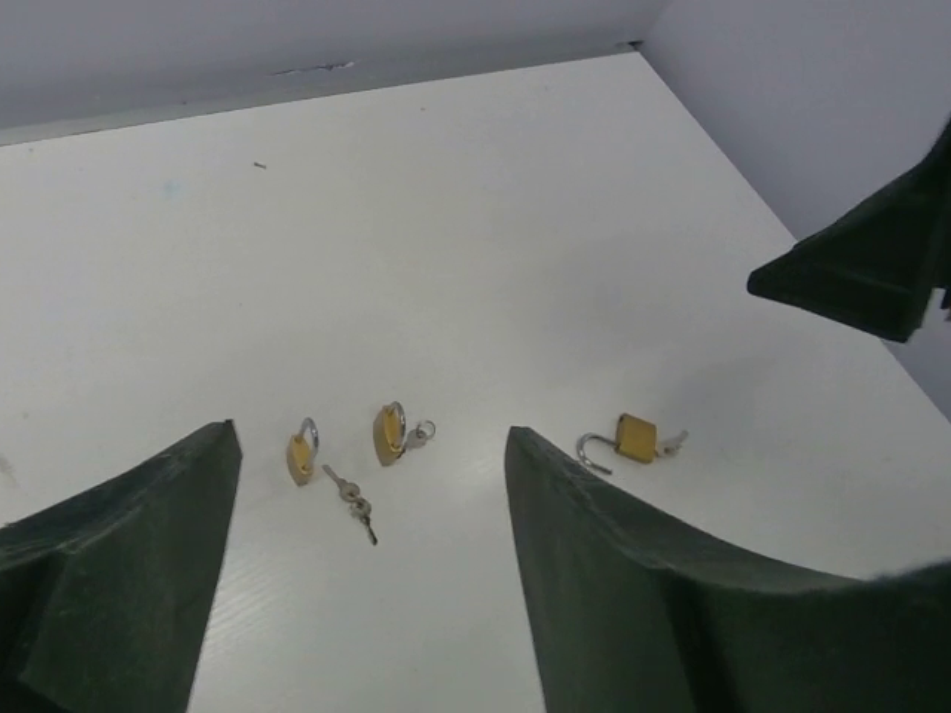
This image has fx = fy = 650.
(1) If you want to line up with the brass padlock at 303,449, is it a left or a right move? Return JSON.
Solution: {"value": "left"}
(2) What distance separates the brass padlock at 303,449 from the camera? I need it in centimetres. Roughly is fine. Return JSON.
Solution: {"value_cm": 45}
